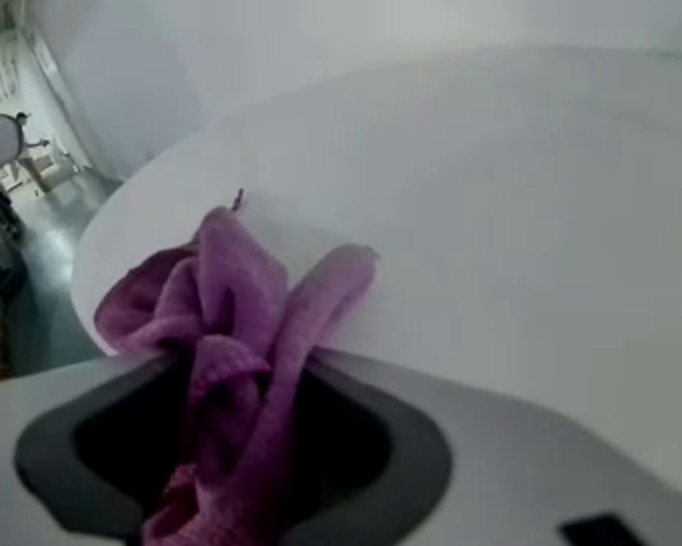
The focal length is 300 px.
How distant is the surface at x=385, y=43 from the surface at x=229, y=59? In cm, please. 48 cm
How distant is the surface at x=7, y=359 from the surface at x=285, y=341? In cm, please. 196 cm
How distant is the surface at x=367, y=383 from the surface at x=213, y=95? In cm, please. 103 cm
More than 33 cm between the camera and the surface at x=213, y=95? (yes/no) yes
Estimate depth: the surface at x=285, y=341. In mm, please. 99 mm
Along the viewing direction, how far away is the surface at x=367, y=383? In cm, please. 9 cm
